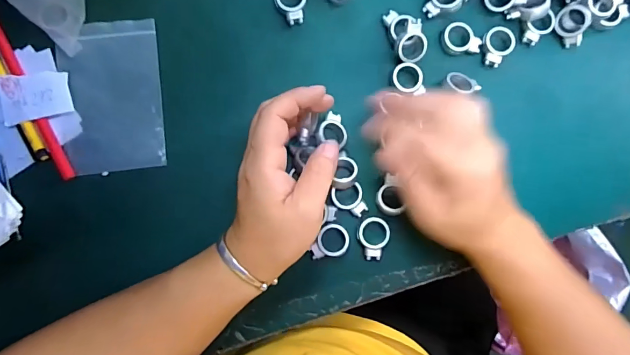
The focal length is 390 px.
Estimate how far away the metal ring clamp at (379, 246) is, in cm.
32.1
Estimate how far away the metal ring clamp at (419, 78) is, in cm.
33.1
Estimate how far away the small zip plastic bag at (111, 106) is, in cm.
32.2
